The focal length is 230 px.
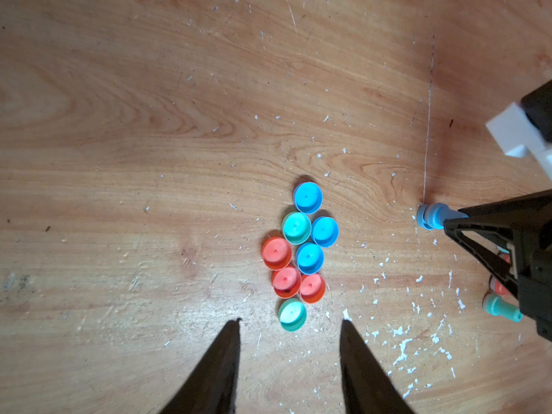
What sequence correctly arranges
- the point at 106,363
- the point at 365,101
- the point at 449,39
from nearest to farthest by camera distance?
the point at 106,363 < the point at 365,101 < the point at 449,39

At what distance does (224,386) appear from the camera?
0.257 ft

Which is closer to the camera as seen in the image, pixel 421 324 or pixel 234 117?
pixel 234 117

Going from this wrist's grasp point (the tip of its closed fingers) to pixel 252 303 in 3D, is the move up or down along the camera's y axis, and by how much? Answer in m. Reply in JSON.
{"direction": "down", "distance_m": 0.031}

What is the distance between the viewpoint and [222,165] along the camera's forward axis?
0.606 ft

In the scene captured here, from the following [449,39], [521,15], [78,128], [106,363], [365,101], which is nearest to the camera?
[78,128]

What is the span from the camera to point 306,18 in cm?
19.1

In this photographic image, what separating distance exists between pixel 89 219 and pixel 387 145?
0.26 metres

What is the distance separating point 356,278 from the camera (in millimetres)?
238

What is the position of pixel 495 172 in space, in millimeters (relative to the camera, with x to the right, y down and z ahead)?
(285, -42, 287)

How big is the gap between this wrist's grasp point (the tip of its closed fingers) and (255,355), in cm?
14.1

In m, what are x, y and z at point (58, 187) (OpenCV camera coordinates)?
(-0.140, -0.012, 0.156)

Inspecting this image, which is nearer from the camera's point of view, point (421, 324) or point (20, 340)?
point (20, 340)

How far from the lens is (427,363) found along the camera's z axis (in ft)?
0.94

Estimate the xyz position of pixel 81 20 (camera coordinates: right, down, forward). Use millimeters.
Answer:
(-122, -109, 149)

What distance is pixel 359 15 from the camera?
0.20m

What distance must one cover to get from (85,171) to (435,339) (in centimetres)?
39.2

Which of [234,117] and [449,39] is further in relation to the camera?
[449,39]

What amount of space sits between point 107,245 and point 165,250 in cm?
3.6

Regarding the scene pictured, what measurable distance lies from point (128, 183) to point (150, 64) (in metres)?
0.08

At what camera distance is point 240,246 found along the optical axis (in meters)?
0.20

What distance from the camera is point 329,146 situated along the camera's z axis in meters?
0.21

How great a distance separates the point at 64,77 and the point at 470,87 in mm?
378

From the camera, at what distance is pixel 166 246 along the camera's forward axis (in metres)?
0.18

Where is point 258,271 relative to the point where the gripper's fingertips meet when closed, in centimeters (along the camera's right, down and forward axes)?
(-1.9, 0.4, 10.8)

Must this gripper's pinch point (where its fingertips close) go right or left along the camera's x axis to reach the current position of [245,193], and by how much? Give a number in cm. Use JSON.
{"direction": "left", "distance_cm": 2.9}

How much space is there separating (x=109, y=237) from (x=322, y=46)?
0.22m
